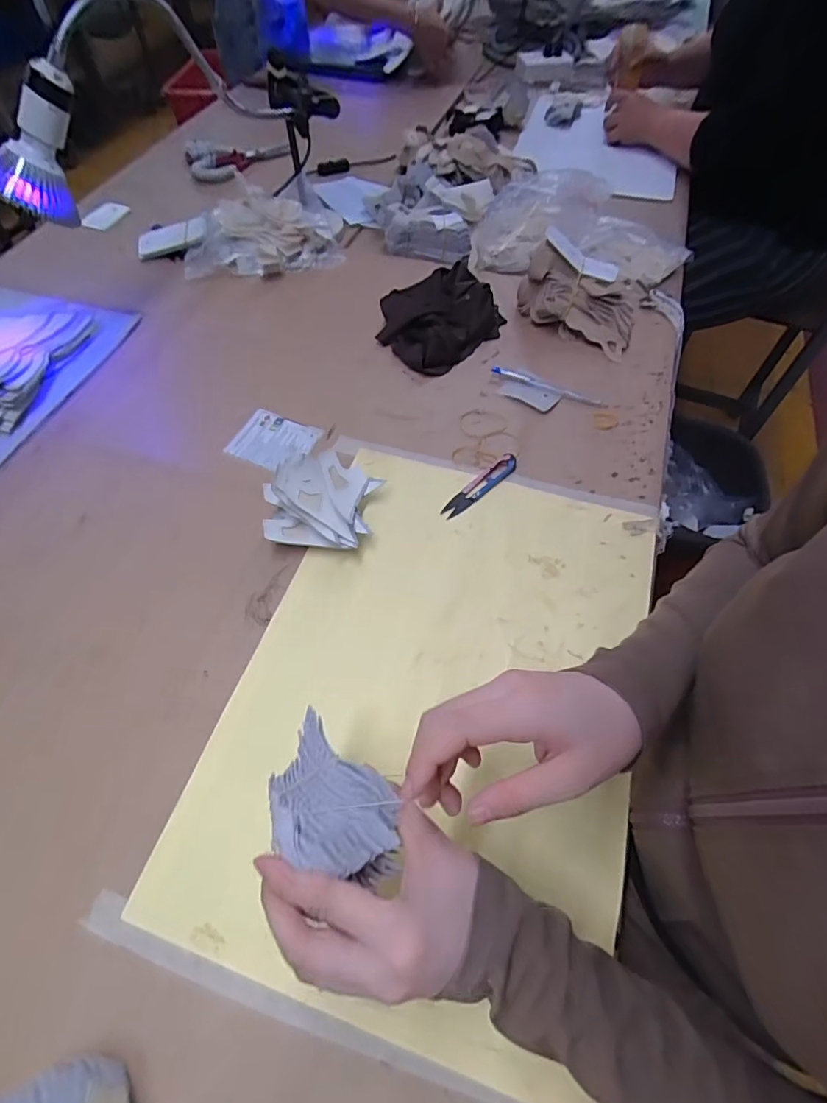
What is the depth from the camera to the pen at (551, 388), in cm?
61.5
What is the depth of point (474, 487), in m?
0.527
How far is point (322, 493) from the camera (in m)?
0.472
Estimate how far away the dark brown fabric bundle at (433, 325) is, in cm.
66.4
